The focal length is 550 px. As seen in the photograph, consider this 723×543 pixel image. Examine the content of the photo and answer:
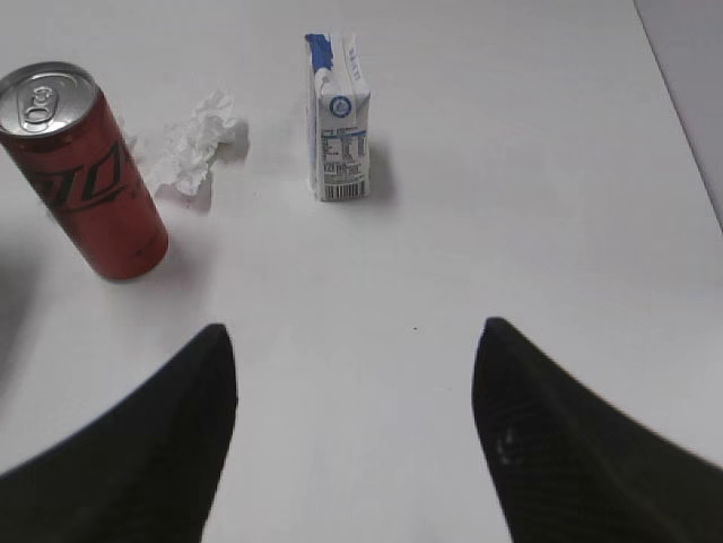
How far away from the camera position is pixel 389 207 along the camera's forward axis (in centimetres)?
42.4

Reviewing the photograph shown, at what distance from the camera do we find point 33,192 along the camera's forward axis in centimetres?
41.7

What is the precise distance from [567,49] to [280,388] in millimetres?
418

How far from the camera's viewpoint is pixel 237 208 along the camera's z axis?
418 mm

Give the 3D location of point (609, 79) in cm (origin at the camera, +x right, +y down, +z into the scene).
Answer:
(22.5, -15.7, 51.3)

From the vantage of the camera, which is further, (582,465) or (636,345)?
(636,345)

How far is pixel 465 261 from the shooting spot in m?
0.401

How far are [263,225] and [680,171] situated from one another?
0.338 meters

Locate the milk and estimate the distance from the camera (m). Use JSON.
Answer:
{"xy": [338, 117], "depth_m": 0.352}

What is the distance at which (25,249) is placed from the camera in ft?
1.284

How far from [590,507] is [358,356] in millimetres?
296

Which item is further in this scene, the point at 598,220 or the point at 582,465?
the point at 598,220

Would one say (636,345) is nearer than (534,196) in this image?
Yes

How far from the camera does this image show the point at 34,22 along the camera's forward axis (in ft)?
1.723

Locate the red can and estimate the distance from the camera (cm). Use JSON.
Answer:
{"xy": [87, 177], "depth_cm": 29.6}

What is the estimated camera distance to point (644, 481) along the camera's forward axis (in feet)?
0.212

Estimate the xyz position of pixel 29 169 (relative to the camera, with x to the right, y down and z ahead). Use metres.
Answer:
(-0.169, -0.041, 0.283)

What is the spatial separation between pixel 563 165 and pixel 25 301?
1.341 feet

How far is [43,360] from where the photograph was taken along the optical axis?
34.8cm
